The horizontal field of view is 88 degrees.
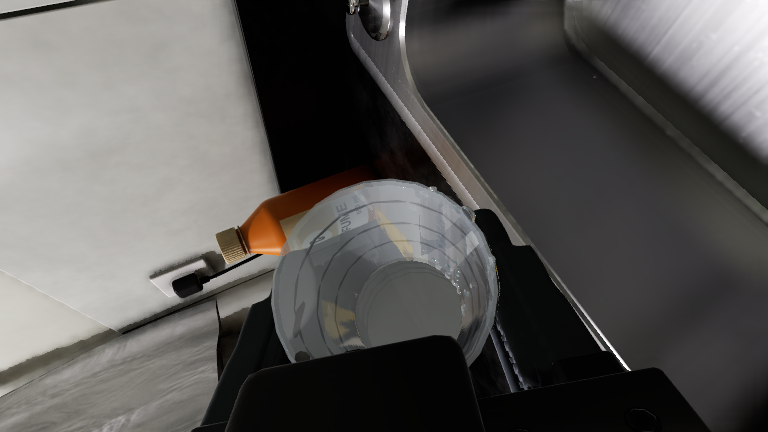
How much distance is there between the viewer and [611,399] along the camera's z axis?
6.3cm

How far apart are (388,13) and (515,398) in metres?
0.31

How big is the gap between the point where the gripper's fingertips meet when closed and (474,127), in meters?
0.20

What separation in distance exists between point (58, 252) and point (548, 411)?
61.5cm

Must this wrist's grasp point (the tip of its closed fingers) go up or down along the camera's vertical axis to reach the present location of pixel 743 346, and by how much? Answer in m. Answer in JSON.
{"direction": "down", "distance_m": 0.059}

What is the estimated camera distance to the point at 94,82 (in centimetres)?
35.6

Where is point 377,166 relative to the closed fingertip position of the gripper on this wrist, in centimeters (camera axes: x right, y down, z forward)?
(-1.1, -7.8, 32.8)

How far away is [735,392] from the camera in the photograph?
0.21 meters

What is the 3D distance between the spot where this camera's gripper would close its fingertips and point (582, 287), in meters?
0.16

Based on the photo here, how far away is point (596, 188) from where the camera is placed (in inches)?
11.52

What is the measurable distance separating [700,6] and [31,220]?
64.6cm

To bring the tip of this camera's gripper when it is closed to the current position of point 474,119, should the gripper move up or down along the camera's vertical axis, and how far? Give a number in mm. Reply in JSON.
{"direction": "up", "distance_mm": 95}

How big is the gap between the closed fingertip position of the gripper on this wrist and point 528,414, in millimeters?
97

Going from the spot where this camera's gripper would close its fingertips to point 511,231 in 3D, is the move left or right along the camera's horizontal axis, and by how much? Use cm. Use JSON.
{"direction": "right", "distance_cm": 8.6}

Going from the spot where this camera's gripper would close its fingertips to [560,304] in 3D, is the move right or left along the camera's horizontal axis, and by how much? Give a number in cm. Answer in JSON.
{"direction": "right", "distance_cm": 3.9}

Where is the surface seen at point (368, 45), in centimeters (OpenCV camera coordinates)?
(-1.5, -16.1, 37.6)

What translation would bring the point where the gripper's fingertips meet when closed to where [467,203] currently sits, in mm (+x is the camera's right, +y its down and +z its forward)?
(63, -27, 161)

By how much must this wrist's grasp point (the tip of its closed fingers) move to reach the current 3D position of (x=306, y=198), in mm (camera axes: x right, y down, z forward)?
(-93, -38, 305)

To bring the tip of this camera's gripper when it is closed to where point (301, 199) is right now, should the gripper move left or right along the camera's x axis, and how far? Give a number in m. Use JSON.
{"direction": "left", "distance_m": 0.099}

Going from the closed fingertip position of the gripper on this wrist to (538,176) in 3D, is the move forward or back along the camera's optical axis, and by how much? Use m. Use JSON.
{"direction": "forward", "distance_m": 0.139}
